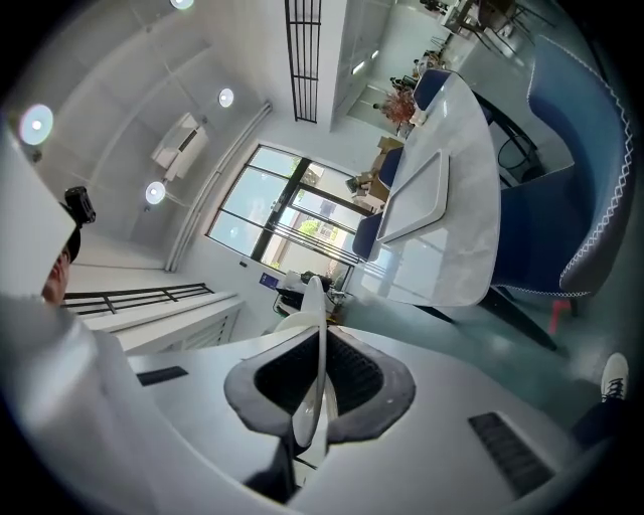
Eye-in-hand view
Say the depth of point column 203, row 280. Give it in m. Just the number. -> 3.59
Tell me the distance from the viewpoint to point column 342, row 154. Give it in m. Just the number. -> 4.11
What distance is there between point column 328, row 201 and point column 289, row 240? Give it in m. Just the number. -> 1.62
